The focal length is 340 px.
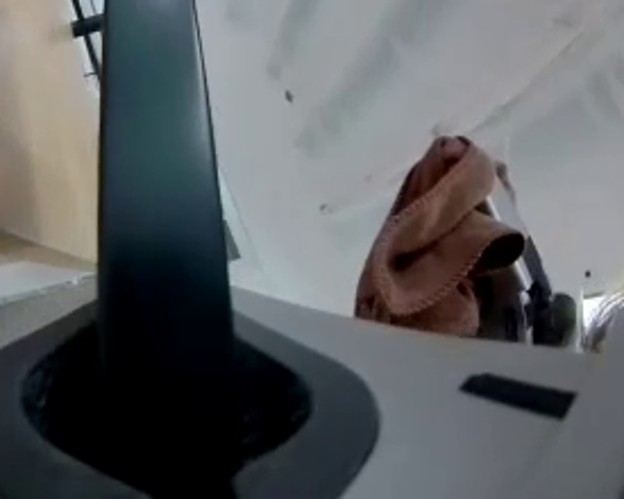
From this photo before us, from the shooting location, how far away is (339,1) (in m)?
3.577

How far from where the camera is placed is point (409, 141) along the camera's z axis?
152.02 inches

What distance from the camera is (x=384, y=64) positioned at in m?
3.611

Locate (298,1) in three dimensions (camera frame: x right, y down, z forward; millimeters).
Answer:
(83, -3285, 4045)

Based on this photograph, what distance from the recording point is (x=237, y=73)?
5.937m

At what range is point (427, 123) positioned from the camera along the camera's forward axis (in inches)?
140.19

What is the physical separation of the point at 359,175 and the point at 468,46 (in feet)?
7.402

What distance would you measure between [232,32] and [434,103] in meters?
4.206

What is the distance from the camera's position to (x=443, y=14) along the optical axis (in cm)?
279.0

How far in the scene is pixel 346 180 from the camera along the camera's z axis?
5085mm

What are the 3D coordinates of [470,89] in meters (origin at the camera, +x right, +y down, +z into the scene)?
(1.487, -1.253, 2.996)

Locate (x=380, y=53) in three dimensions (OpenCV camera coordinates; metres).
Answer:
(0.888, -2.024, 3.577)

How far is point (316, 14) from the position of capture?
3.962m

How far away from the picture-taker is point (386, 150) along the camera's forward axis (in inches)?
165.99
